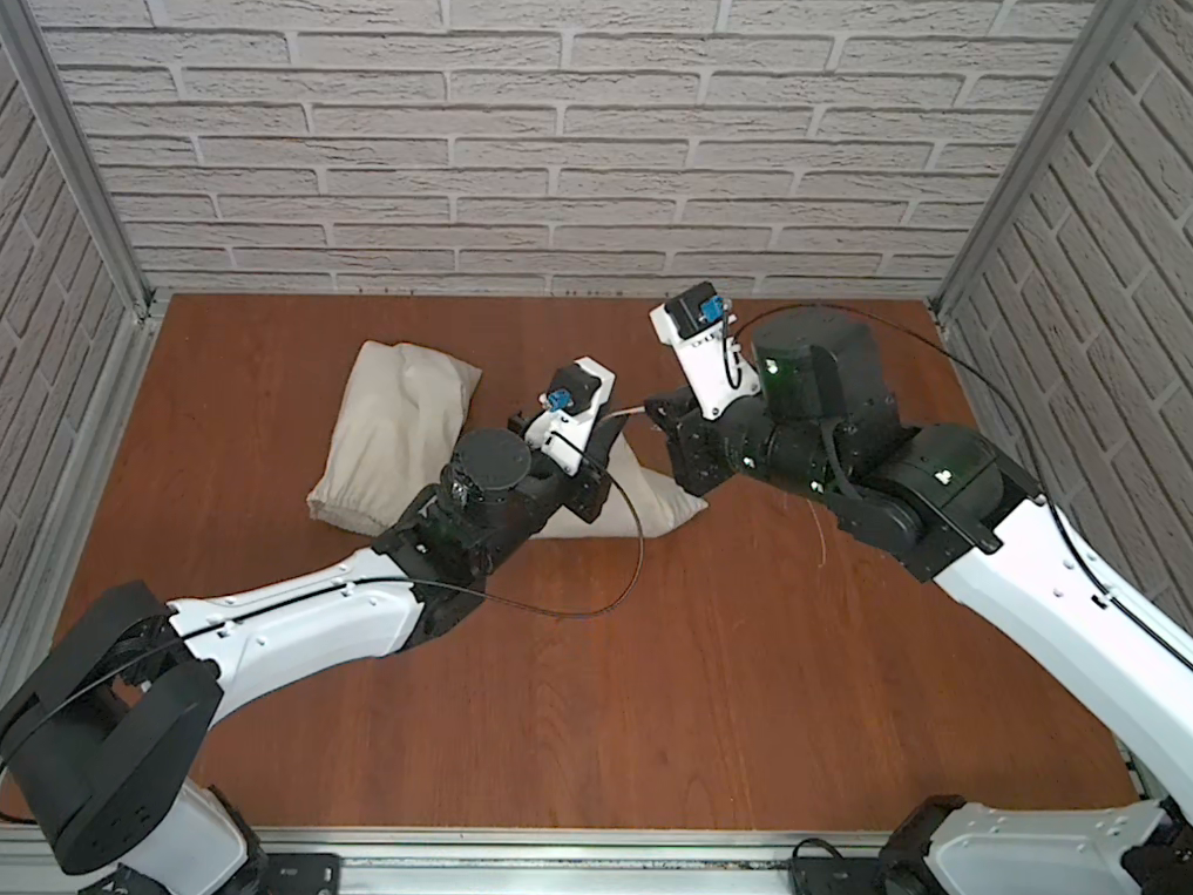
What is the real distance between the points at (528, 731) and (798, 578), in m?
0.348
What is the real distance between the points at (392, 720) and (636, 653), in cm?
26.4
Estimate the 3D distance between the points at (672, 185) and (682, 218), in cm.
5.7
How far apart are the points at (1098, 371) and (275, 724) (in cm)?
97.8
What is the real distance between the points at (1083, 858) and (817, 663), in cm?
37.5
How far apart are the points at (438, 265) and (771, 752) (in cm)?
75.0
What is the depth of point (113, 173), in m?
1.107
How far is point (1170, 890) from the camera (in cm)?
43.9
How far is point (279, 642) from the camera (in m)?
0.505
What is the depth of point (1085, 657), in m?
0.437
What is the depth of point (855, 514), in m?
0.494
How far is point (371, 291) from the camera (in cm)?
126.3
